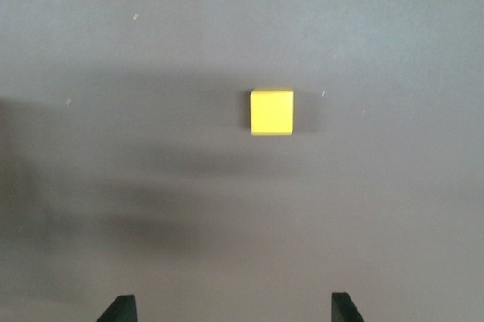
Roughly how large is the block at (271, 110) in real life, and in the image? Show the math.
Actual span ≈ 5.3 cm
Opposite edges: (271, 89), (271, 134)
Span in the image = 134 − 89 = 45 px
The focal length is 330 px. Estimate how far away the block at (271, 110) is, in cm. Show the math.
Depth = focal length × actual span / span in the image = 330 × 5.3 / 45 = 38.9 cm
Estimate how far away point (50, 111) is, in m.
0.461
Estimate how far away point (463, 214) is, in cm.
46.2
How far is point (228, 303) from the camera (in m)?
0.549
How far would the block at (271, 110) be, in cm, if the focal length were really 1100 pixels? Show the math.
Depth = focal length × actual span / span in the image = 1100 × 5.3 / 45 = 129.6 cm
